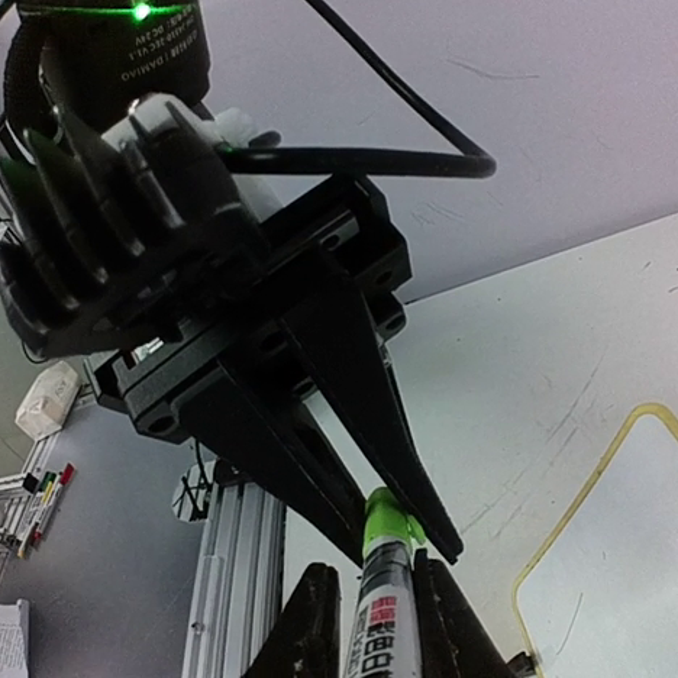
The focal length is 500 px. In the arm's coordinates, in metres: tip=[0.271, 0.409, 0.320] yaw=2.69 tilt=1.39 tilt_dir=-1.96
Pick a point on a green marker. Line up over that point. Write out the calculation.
Green marker: pixel (384, 638)
Going straight down, the gripper lands at: (383, 580)
Gap right in the image ≈ 0.006 m
Gap up in the image ≈ -0.019 m
Image right, in the arm's axes = (cos(yaw), sin(yaw)) = (cos(2.69), sin(2.69)) = (-0.900, 0.436)
Image up, in the arm's axes = (-sin(yaw), cos(yaw)) = (-0.436, -0.900)
Move = gap right × image right + gap up × image up = 0.006 × (-0.900, 0.436) + (-0.019) × (-0.436, -0.900) = (0.003, 0.020) m
Target = tip + move = (0.271, 0.409) + (0.003, 0.020) = (0.274, 0.429) m
Distance to move = √(0.003² + 0.020²) = 0.02022 m
Lined up already (within 0.02 m)? 0.02022 ≥ 0.02, so no
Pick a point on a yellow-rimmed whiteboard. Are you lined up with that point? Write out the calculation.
Yellow-rimmed whiteboard: pixel (658, 577)
Going straight down, the gripper lands at: (383, 580)
Gap right in the image ≈ 0.095 m
Gap up in the image ≈ 0.044 m
Image right, in the arm's axes = (cos(yaw), sin(yaw)) = (cos(2.69), sin(2.69)) = (-0.900, 0.436)
Image up, in the arm's axes = (-sin(yaw), cos(yaw)) = (-0.436, -0.900)
Move = gap right × image right + gap up × image up = 0.095 × (-0.900, 0.436) + 0.044 × (-0.436, -0.900) = (-0.105, 0.002) m
Target = tip + move = (0.271, 0.409) + (-0.105, 0.002) = (0.166, 0.411) m
Distance to move = √((-0.105)² + 0.002²) = 0.105 m
Lined up (within 0.02 m)? 0.105 ≥ 0.02, so no
